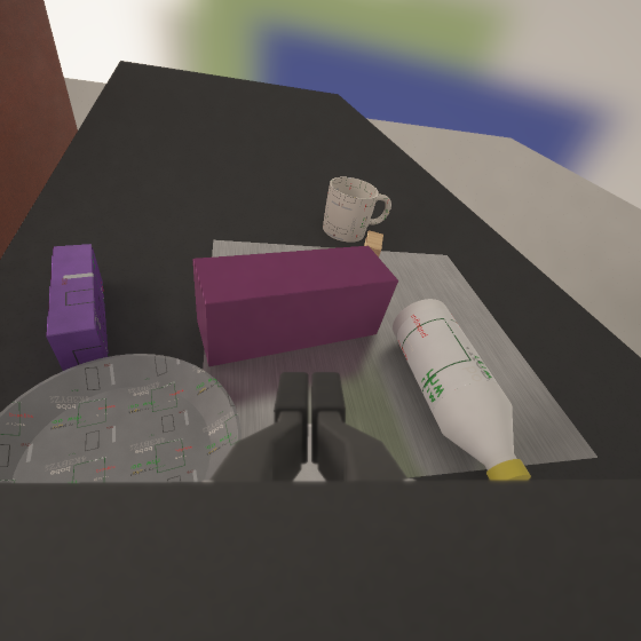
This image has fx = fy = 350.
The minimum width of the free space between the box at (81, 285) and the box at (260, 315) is 88 millimetres.
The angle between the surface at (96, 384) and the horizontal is 38°.
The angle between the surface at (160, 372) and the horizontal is 38°.
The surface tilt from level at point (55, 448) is 0°.
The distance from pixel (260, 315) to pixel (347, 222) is 296 millimetres.
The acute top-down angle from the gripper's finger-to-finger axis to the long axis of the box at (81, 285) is 66°.
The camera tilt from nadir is 48°.
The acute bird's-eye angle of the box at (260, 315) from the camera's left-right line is 23°.
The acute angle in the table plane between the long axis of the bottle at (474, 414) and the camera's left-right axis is 78°.
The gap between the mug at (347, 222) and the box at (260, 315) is 149 millimetres.
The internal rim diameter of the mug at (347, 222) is 76 millimetres.
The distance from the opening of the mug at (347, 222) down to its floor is 71 millimetres.
